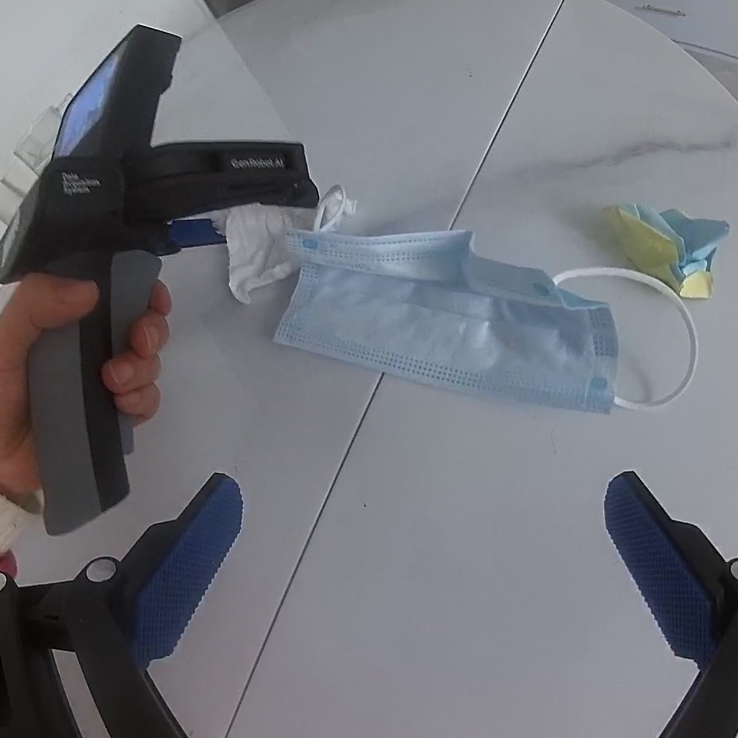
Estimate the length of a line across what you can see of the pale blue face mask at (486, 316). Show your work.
Real size ≈ 6.2 cm
Edges: (468, 393), (500, 263)
Size in the image = √((500 − 468)² + (393 − 263)²) = 134 px
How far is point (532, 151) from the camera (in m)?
0.251
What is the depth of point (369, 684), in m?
0.160
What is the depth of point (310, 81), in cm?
36.1
